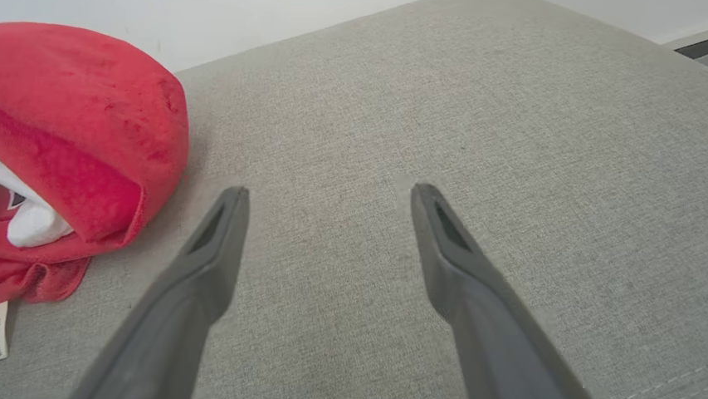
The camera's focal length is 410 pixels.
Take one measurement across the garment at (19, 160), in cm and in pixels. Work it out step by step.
Physical size ≈ 16.1 cm
Opposite edges: (7, 24), (32, 300)
Size in pixels = √((32 - 7)² + (300 - 24)²) = 277 px
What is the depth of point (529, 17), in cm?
39.8
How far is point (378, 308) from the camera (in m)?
0.197
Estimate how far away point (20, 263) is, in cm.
22.8
